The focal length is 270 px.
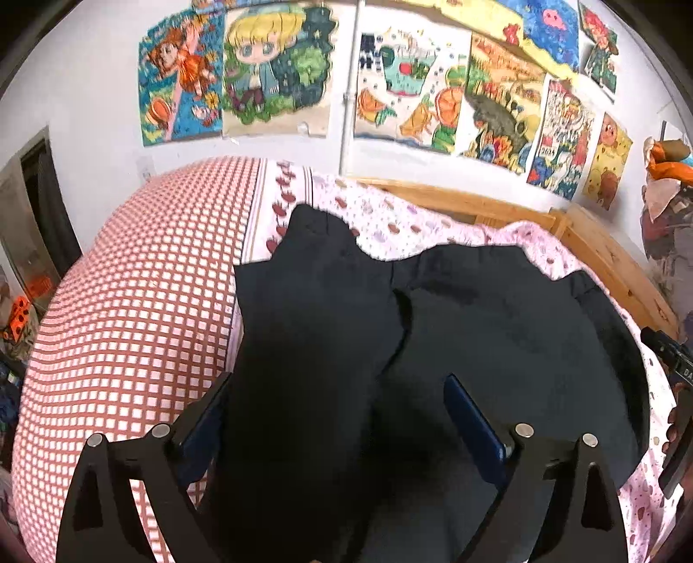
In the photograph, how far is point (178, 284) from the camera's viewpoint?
7.04 inches

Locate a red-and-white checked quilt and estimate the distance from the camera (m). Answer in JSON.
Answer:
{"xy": [130, 303], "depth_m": 0.153}

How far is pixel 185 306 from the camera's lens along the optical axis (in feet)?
0.57

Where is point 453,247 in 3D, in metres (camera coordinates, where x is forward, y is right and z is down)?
(0.232, 0.104, -0.051)

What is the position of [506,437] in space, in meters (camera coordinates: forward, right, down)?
(0.065, 0.052, 0.043)

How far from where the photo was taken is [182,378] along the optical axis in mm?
152

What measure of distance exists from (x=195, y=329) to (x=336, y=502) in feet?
0.49

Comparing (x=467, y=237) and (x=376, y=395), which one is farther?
(x=467, y=237)

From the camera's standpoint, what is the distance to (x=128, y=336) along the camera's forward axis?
5.57 inches

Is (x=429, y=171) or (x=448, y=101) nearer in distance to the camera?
(x=448, y=101)

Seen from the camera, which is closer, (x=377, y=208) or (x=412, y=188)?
(x=377, y=208)

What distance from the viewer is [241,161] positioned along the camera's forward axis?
1.000ft

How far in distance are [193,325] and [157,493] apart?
151 mm

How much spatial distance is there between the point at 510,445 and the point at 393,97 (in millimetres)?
656

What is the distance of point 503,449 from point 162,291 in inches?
8.74

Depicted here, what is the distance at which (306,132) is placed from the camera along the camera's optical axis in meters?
0.53

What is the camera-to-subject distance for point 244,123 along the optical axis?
48.9 cm

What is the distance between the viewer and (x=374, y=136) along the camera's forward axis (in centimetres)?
54.0

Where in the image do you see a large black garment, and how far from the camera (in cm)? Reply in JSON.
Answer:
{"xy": [477, 329], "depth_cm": 16.3}
